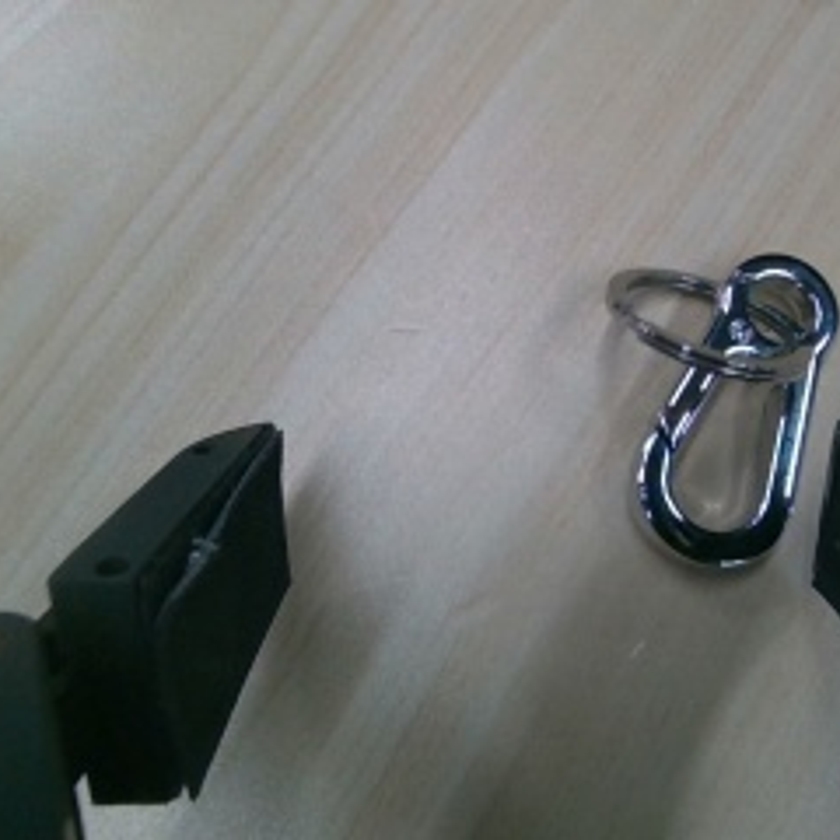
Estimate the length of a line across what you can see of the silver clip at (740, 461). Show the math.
Actual span ≈ 4.3 cm
Opposite edges: (721, 285), (752, 560)
Span in the image = sqrt((752 - 721)^2 + (560 - 285)^2) = 277 px
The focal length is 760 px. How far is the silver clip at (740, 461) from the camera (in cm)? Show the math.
Distance from the camera = focal length * actual span / span in the image = 760 * 4.3 / 277 = 11.8 cm
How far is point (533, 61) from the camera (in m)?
0.135
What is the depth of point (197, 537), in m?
0.072
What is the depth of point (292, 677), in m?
0.106
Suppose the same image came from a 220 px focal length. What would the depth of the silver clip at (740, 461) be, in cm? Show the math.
Distance from the camera = focal length * actual span / span in the image = 220 * 4.3 / 277 = 3.4 cm
